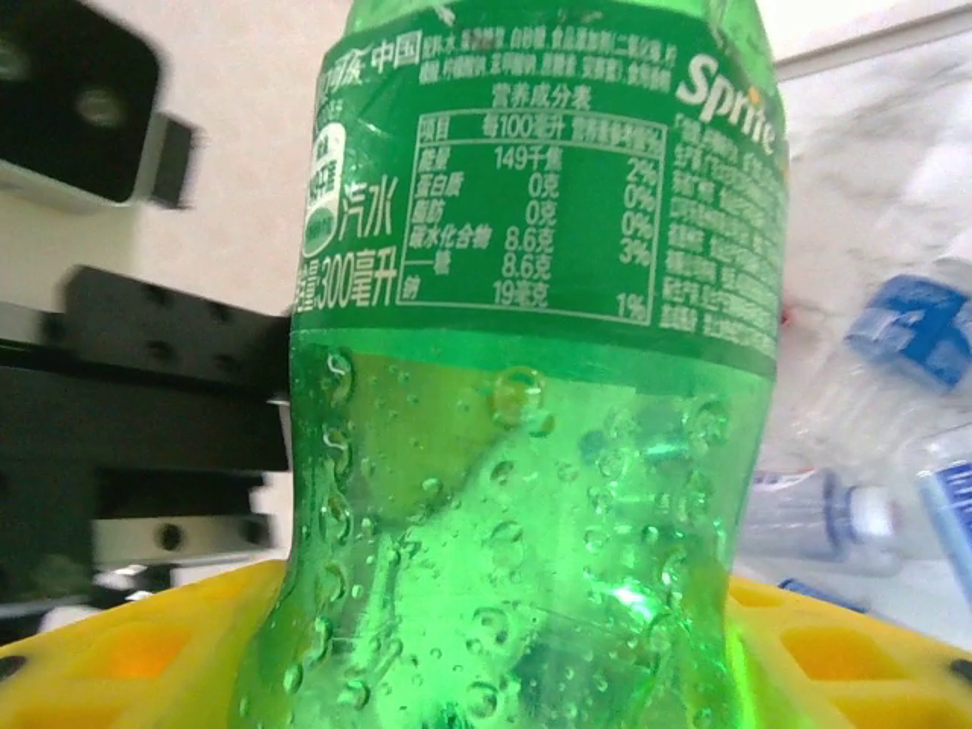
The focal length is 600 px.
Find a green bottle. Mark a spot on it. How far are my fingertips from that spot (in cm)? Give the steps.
Where the fingertips would meet: at (489, 600), depth ≈ 9.3 cm
Green bottle: at (538, 304), depth ≈ 5.7 cm
Forward = object depth - fingertip depth = 5.7 - 9.3 = -3.6 cm
Right of the fingertips ≈ 0.4 cm
Down from the fingertips ≈ -4.2 cm
Total distance = sqrt(forward^2 + right^2 + down^2) = sqrt((-3.6)^2 + 0.4^2 + (-4.2)^2) = 5.5 cm
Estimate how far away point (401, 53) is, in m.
0.061
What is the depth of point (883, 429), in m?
0.379
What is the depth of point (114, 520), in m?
0.116
